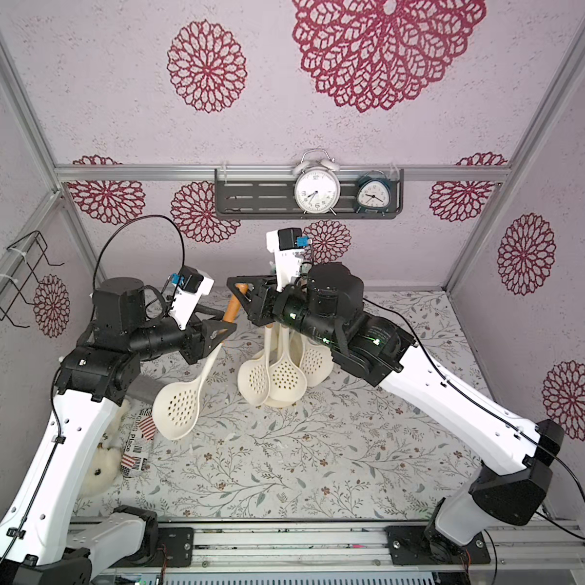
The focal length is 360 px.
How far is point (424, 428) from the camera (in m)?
0.926
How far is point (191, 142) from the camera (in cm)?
90.3
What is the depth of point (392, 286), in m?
1.265
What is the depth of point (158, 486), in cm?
83.4
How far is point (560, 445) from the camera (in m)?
0.432
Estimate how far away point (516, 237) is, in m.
0.970
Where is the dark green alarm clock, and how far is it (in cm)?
(374, 195), 91.5 cm
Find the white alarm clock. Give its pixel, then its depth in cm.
(318, 187), 88.7 cm
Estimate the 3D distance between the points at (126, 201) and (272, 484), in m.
0.845
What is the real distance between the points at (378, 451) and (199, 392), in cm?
48.5
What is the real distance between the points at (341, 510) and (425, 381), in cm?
49.7
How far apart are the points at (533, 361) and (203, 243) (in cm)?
95.9
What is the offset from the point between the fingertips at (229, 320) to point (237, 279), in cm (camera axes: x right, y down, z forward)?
1.9, -6.5, -7.0
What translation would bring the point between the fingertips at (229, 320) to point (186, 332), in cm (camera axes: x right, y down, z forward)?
-5.9, 1.9, -8.6
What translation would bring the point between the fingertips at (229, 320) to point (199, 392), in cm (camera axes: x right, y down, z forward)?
-6.2, 13.7, 4.6
